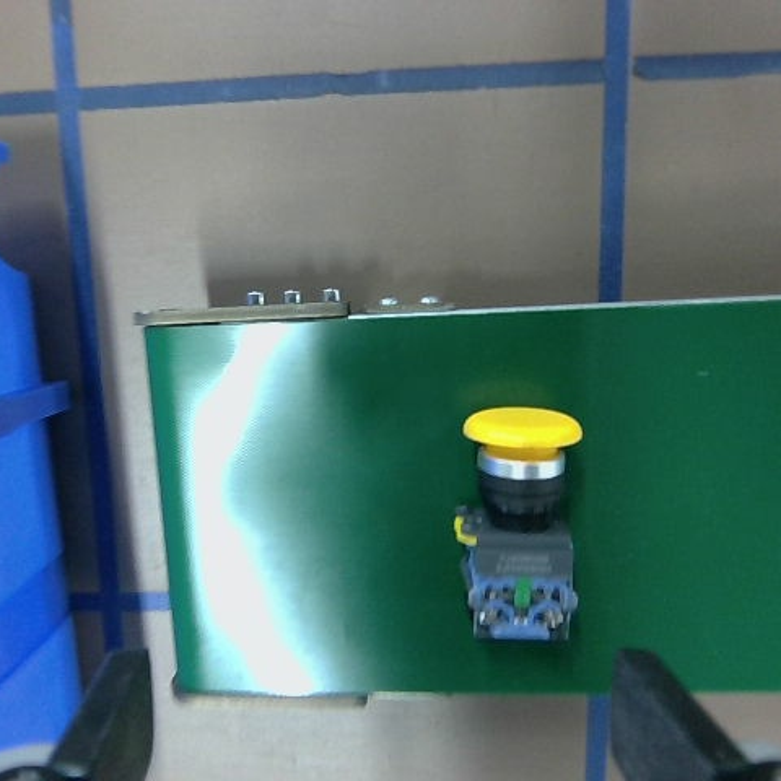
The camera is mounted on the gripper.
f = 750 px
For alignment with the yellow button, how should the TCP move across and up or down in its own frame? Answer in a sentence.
Aiming the tool tip at the yellow button without moving forward requires 5.1 cm right and 3.2 cm up.
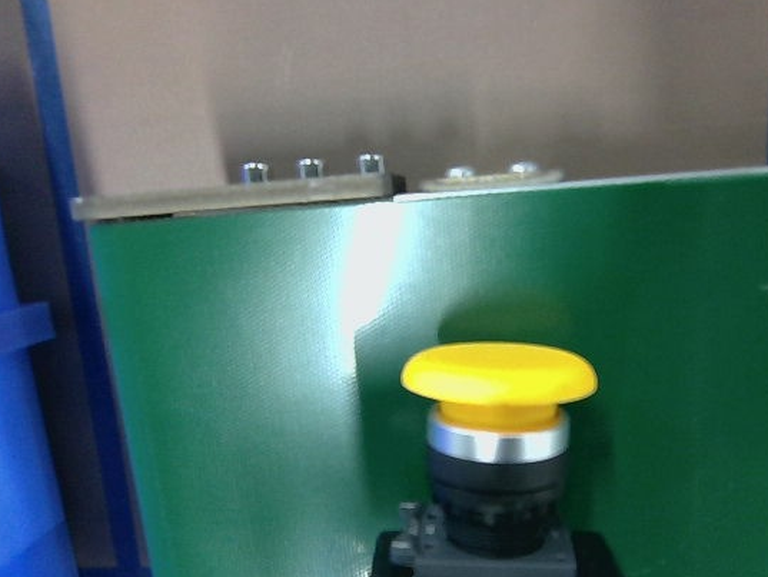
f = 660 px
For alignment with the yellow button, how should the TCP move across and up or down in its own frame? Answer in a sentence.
Aiming the tool tip at the yellow button without moving forward requires 0.4 cm left and 4.9 cm up.
